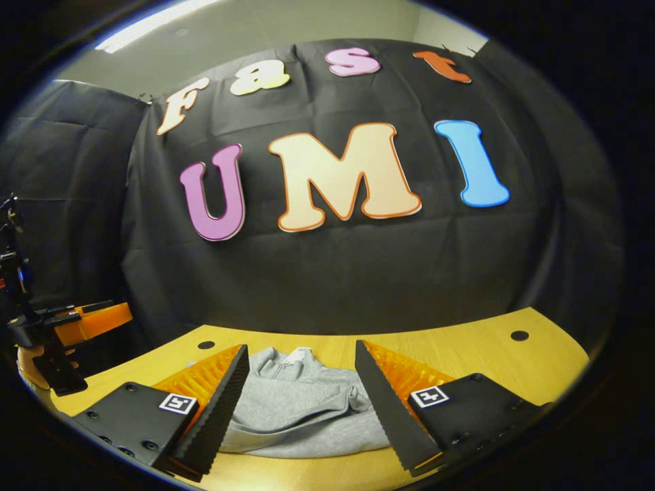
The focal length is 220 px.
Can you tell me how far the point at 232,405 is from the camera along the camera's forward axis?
0.076 meters

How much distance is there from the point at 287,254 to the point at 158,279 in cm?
59.1

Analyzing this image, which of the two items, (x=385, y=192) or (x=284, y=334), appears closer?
(x=385, y=192)

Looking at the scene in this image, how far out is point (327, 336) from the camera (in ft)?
1.877

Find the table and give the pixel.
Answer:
(477,348)

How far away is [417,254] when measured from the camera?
0.503m

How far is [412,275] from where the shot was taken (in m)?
0.511

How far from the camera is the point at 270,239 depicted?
57.0cm

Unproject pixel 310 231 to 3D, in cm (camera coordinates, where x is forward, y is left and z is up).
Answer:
(54.8, 4.1, 4.0)

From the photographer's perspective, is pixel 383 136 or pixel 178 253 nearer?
pixel 383 136

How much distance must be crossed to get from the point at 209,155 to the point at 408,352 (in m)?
0.853

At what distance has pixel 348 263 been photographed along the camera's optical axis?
0.538 meters

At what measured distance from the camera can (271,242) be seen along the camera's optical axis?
0.572 metres

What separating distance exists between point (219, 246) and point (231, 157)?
313mm

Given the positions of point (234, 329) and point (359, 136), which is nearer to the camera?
point (359, 136)

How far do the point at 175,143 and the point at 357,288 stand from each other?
2.855 ft

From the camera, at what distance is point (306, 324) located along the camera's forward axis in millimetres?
585

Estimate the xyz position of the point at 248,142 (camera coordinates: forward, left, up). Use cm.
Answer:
(55.8, 22.7, 35.3)
